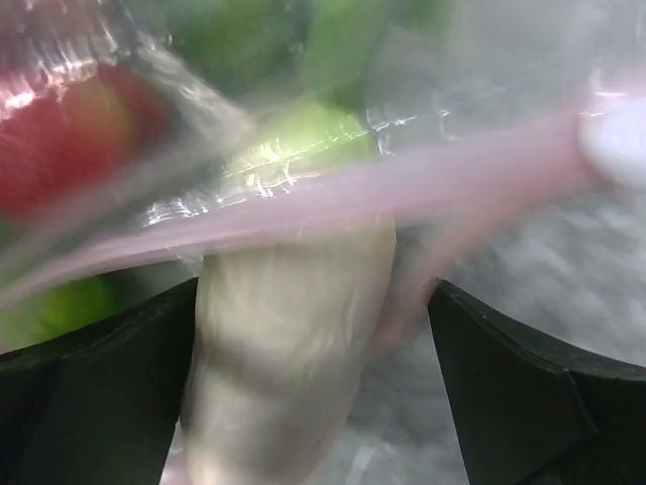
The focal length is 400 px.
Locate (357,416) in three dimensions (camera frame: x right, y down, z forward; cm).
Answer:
(1.1, 7.1, 15.9)

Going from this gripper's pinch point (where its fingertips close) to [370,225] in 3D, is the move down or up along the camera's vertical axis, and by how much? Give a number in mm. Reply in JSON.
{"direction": "up", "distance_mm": 23}

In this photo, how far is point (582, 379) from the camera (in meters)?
0.06

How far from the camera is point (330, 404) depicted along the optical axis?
4.63 inches

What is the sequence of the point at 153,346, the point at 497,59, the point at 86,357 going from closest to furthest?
the point at 86,357 < the point at 153,346 < the point at 497,59

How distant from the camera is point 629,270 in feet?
0.48

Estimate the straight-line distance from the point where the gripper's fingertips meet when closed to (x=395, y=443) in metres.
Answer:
0.07

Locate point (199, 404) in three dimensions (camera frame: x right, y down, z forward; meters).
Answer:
(-0.037, 0.046, 0.111)

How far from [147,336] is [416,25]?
0.13 metres

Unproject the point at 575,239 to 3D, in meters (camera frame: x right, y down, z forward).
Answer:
(0.091, 0.000, 0.146)

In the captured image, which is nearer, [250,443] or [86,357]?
[86,357]

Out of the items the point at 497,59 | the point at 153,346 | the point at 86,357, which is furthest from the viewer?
the point at 497,59

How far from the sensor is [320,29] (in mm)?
142

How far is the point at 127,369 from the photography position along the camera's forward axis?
9.4 centimetres

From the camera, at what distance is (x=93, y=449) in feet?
0.27

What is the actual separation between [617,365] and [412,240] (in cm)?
8.3

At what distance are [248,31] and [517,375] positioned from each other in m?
0.14

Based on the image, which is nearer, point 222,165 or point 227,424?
point 227,424

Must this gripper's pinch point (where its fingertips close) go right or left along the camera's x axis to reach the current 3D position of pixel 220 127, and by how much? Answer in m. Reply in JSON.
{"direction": "left", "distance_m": 0.036}

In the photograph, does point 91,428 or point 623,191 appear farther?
point 623,191

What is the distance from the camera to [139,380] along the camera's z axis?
0.10 meters

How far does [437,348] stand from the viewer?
0.464ft

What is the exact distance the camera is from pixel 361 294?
0.12 metres

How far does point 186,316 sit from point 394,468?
4.10 inches

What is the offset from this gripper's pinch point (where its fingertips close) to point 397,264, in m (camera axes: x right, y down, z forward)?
(0.030, -0.009, 0.002)

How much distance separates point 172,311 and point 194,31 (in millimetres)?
101

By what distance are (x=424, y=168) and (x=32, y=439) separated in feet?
0.43
